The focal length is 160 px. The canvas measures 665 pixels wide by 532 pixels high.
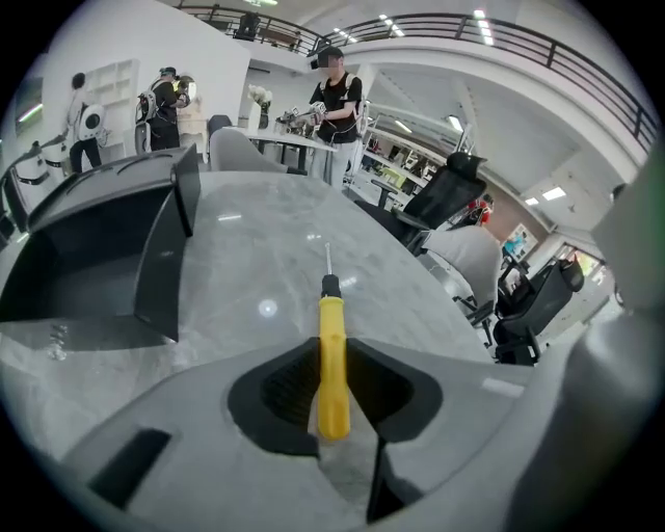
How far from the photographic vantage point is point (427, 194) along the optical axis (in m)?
1.051

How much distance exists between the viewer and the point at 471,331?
0.619 feet

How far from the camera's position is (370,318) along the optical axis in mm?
161

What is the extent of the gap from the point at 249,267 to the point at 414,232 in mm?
831

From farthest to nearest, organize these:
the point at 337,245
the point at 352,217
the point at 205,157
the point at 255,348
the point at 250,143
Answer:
the point at 205,157 > the point at 250,143 > the point at 352,217 > the point at 337,245 > the point at 255,348

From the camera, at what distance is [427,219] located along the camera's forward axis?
39.82 inches

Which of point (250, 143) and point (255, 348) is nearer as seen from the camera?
point (255, 348)

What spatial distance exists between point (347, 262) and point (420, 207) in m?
1.179

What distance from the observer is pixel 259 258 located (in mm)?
168

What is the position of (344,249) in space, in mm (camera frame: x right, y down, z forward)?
(15, -18, 228)

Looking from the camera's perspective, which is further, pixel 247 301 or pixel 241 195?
pixel 241 195

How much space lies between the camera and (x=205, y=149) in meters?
1.900

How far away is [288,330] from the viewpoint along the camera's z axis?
12.6 cm

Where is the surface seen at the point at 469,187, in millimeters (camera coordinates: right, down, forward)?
(827, -456, 729)

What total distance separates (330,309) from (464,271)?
0.993 m

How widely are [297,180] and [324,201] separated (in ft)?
0.363

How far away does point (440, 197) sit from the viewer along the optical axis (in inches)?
36.82

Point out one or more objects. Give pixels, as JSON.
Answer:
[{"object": "screwdriver", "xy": [330, 357]}]
